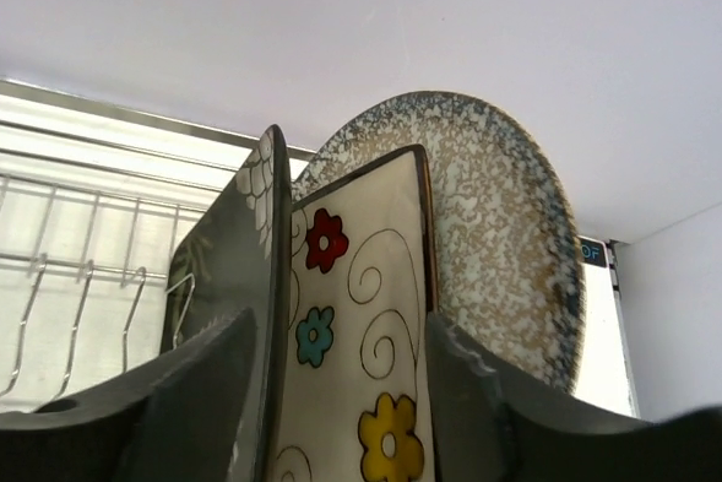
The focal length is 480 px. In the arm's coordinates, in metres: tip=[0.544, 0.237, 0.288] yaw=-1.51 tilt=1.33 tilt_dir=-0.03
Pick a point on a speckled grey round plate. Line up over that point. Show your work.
Speckled grey round plate: pixel (508, 245)
Going straight down, the gripper lands at: (234, 418)
Offset right in the image ≈ 0.090 m
Offset up in the image ≈ 0.056 m
Image right, in the arm's axes = (cos(yaw), sin(yaw)) = (cos(-1.51), sin(-1.51)) = (0.061, -0.998)
Image up, in the arm's axes = (-sin(yaw), cos(yaw)) = (0.998, 0.061)
Move = offset right × image right + offset up × image up = 0.090 × (0.061, -0.998) + 0.056 × (0.998, 0.061) = (0.061, -0.086) m
Goal = tip + move = (0.544, 0.237) + (0.061, -0.086) = (0.605, 0.151) m
Distance to move = √(0.061² + (-0.086)²) = 0.105 m
Lined up before moving (within 0.02 m)? 0.105 ≥ 0.02, so no
